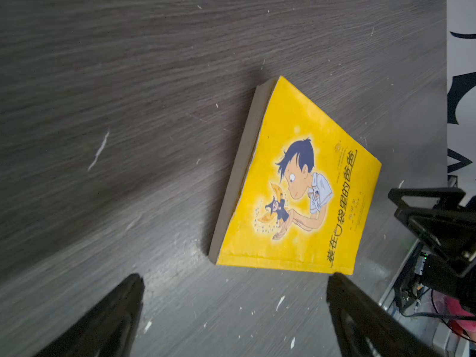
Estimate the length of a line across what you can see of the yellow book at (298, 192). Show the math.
True size ≈ 14.3 cm
Edges: (279, 268), (321, 110)
Size in pixels = sqrt((321 - 279)^2 + (268 - 110)^2) = 163 px
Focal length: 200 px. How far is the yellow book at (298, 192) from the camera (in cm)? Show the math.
Distance from the camera = focal length * true size / size in pixels = 200 * 14.3 / 163 = 17.5 cm
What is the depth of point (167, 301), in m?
0.146
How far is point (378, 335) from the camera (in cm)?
6.4
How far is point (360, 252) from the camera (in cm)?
30.0
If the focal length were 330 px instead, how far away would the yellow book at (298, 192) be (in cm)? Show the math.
Distance from the camera = focal length * true size / size in pixels = 330 * 14.3 / 163 = 29.0 cm
